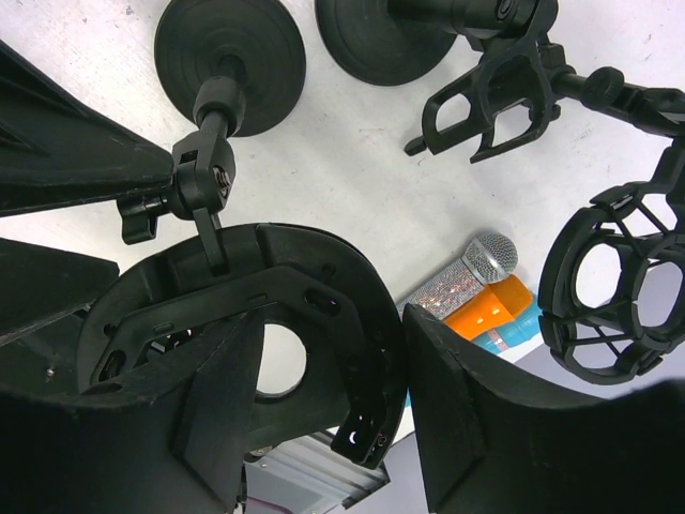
Depth estimate for the surface at (28,293), please. Use cm. -> 14.0
Depth estimate for the surface at (487,416), please. Use cm. -> 6.3
Depth estimate for the surface at (153,245), please. Use cm. -> 38.9
Depth estimate for the surface at (498,100), please. Use cm. -> 18.2
